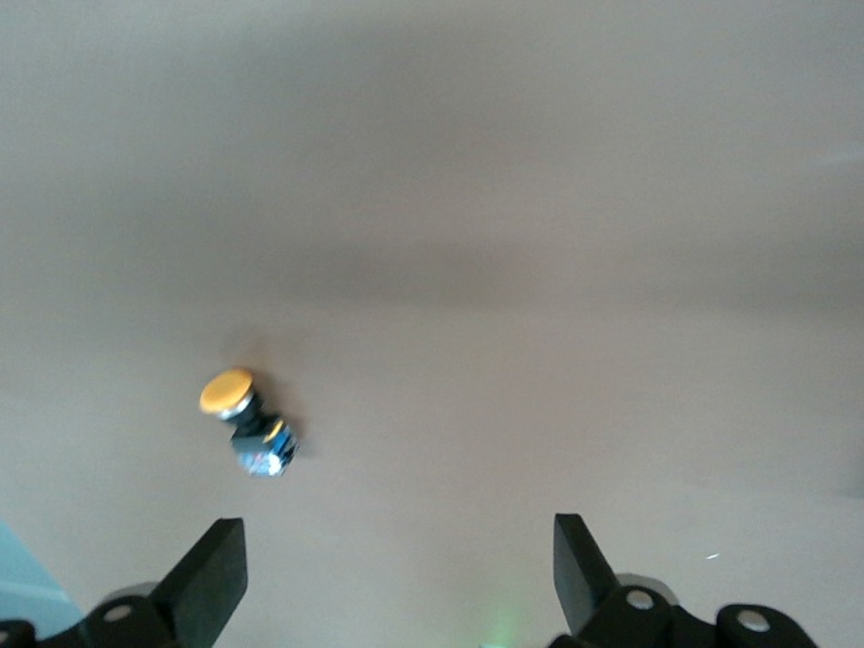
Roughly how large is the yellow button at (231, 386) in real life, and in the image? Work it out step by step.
True span ≈ 3.9 cm
Edges: (206, 412), (246, 372)
Apparent span = √((246 - 206)² + (412 - 372)²) = 57 px
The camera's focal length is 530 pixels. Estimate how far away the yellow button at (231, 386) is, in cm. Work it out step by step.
Depth = focal length · true span / apparent span = 530 · 3.9 / 57 = 36.3 cm
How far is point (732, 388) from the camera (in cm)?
31.4
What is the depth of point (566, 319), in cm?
31.1
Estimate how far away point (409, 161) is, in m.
0.277
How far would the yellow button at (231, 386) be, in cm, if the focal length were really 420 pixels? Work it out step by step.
Depth = focal length · true span / apparent span = 420 · 3.9 / 57 = 28.7 cm
